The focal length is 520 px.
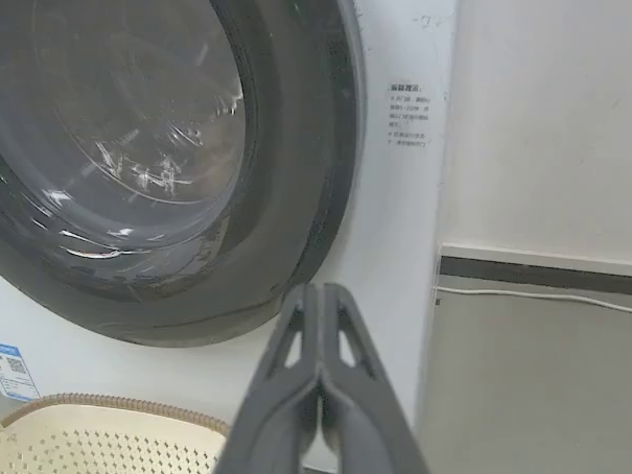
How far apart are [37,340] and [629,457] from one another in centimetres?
79.7

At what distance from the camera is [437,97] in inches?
14.79

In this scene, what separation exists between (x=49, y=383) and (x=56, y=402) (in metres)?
0.136

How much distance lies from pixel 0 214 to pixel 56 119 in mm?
115

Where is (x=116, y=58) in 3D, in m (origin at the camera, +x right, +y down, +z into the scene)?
(-0.188, -0.167, 0.485)

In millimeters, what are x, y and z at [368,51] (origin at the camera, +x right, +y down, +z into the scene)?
(37, -133, 376)

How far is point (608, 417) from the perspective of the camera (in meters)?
0.715

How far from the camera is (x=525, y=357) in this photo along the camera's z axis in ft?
2.730

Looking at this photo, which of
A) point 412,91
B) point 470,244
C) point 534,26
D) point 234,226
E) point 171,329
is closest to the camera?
point 412,91

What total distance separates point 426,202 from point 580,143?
59.1cm

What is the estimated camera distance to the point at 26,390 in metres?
0.711

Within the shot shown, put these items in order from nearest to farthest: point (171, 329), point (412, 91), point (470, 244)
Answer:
point (412, 91) → point (171, 329) → point (470, 244)

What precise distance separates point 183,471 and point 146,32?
471mm

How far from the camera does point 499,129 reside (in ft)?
2.933

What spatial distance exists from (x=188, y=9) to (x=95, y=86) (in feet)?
0.446

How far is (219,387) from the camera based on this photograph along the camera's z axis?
1.939ft

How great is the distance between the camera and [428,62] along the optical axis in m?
0.367

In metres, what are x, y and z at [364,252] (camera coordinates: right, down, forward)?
(0.042, 0.014, 0.452)

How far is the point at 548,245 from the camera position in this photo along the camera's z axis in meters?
0.962

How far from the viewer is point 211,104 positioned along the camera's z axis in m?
0.476

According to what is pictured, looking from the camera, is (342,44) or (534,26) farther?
(534,26)

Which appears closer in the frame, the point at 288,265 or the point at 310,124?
the point at 310,124
